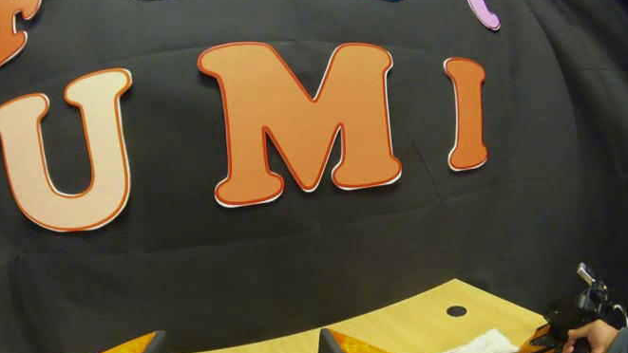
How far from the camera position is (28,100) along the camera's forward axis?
1.229 feet

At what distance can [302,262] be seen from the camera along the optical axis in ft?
1.976

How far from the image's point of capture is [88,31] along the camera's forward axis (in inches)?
15.86

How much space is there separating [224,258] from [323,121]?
0.350 meters

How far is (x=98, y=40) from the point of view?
1.348ft

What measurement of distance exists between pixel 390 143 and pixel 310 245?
292 millimetres

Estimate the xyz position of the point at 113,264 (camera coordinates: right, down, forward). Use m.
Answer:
(-0.383, 0.192, 0.472)

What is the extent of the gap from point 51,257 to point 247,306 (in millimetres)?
446

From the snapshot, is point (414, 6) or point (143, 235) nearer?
point (143, 235)

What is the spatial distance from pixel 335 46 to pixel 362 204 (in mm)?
369

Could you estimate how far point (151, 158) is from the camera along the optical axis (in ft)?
1.541

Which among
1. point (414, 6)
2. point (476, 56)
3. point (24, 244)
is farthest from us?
point (476, 56)

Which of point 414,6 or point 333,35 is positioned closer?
point 333,35

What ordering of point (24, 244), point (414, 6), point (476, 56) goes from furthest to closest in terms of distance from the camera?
point (476, 56) > point (414, 6) > point (24, 244)

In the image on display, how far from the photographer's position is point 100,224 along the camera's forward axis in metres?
0.454

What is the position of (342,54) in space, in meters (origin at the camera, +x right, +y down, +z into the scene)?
(0.068, -0.274, 0.562)

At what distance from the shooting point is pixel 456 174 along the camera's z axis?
72.7cm

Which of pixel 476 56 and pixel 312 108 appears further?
pixel 476 56

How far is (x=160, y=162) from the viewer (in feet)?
1.561

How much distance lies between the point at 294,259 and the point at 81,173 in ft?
1.516

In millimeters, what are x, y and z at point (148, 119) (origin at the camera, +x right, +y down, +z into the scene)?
(-276, -120, 458)

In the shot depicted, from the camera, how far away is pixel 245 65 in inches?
19.52

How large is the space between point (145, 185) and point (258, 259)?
27.1 cm
